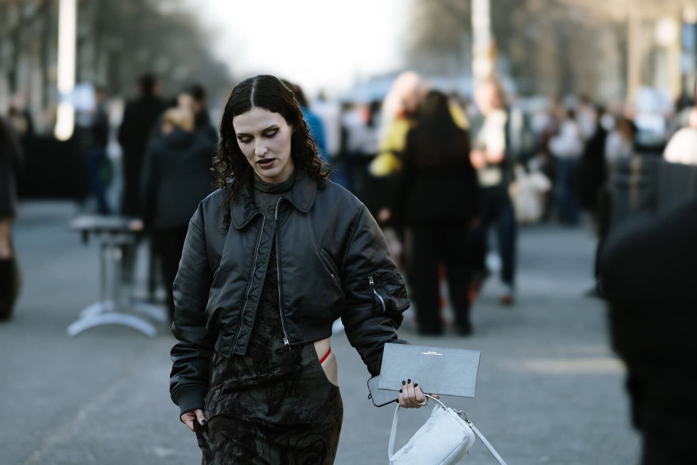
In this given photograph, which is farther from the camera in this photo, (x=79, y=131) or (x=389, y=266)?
(x=79, y=131)

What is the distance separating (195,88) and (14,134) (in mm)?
1625

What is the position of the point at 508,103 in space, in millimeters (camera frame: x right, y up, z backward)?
(1572, 1271, -14219)

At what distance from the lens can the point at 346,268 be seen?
406 cm

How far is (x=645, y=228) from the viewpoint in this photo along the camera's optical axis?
2248 millimetres

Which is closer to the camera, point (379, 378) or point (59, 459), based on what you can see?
point (379, 378)

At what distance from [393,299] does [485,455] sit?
11.3 feet

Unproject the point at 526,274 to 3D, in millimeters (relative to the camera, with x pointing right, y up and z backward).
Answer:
(2039, -480, -16550)

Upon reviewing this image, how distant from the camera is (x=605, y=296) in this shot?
2.43 metres

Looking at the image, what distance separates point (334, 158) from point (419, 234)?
7.44m

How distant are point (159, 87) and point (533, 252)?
20.3 feet

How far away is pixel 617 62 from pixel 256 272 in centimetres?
6443

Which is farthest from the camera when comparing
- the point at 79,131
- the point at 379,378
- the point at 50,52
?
the point at 50,52

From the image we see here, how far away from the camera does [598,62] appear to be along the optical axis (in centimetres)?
6562

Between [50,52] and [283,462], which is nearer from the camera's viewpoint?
[283,462]

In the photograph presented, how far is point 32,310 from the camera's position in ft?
43.3

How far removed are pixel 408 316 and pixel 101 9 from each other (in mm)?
43040

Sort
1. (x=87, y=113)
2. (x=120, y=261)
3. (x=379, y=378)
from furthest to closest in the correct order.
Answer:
1. (x=87, y=113)
2. (x=120, y=261)
3. (x=379, y=378)

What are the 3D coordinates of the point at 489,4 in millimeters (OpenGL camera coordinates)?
(5978, 9656, -61262)

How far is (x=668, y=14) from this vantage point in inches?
1549

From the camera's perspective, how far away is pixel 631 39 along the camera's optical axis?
4803 cm

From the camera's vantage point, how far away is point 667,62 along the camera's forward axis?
6682 cm

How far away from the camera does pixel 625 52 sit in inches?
2192
